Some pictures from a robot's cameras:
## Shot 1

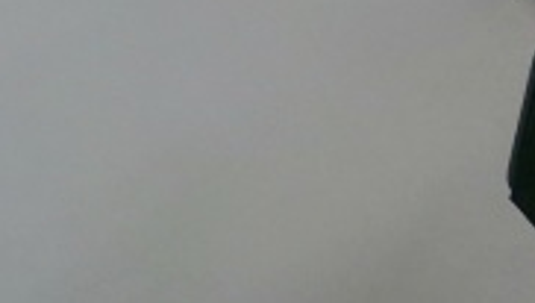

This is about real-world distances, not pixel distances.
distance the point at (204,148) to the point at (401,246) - 78 millimetres
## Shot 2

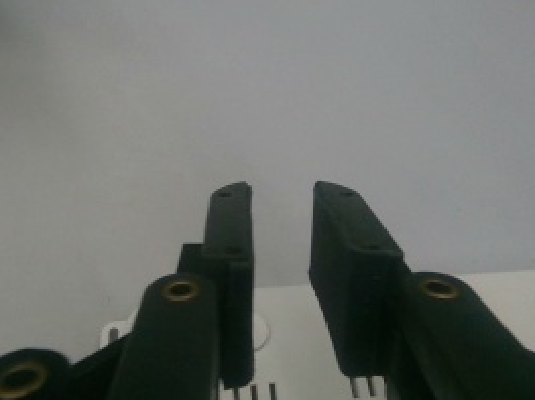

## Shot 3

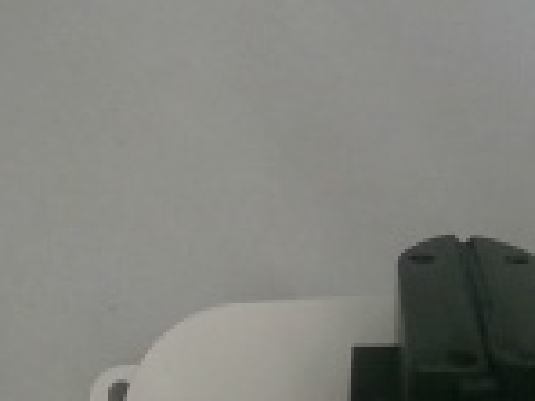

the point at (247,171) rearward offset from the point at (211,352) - 47 millimetres
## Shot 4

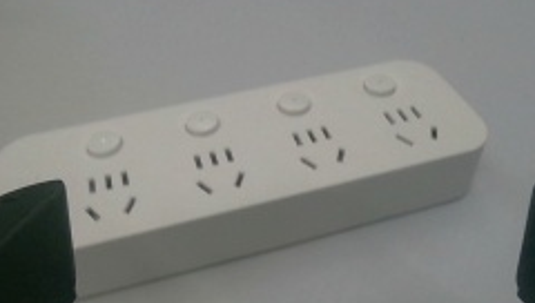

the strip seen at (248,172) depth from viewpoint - 190 millimetres
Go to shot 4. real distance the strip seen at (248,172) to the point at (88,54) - 177 millimetres
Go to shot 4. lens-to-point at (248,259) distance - 199 millimetres
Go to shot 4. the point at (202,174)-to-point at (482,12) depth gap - 162 millimetres
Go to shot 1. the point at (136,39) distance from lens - 288 millimetres
